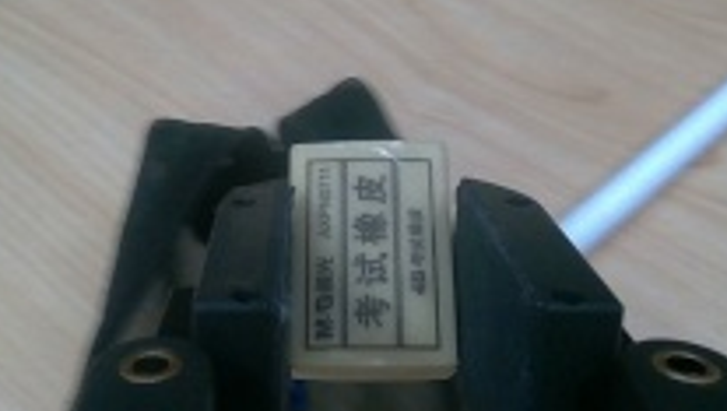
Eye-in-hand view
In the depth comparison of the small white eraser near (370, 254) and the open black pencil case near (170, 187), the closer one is the small white eraser.
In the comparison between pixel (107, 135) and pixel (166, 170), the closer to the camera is pixel (166, 170).
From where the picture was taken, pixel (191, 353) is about 0.071 m away.
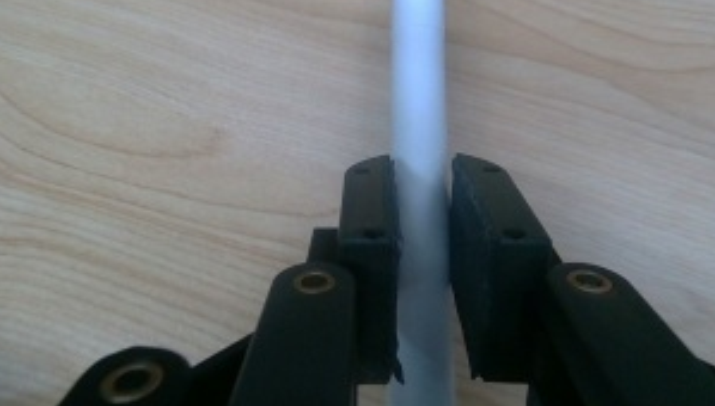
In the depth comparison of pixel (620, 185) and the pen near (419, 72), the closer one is the pen near (419, 72).
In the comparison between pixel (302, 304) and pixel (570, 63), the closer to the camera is pixel (302, 304).
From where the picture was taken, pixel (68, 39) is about 0.159 m away.
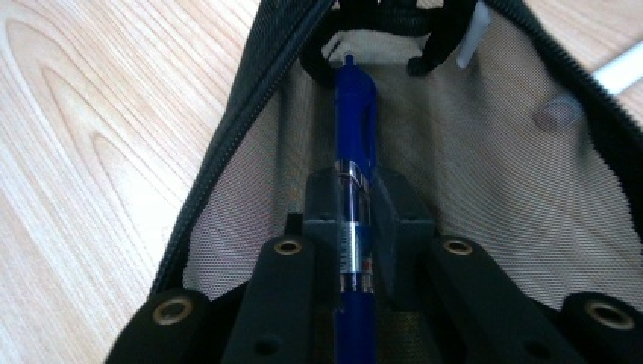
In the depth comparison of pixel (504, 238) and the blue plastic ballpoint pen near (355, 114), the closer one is the blue plastic ballpoint pen near (355, 114).
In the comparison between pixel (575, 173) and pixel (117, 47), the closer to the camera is pixel (575, 173).
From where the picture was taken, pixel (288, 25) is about 0.066 m away.
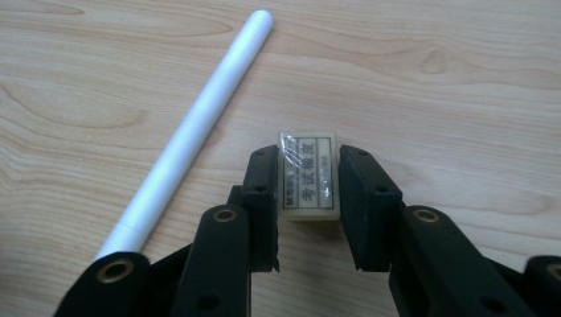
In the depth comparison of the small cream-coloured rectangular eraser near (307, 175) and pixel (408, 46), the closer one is the small cream-coloured rectangular eraser near (307, 175).
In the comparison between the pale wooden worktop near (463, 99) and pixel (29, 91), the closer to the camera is the pale wooden worktop near (463, 99).
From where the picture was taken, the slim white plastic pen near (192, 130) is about 0.124 m away.
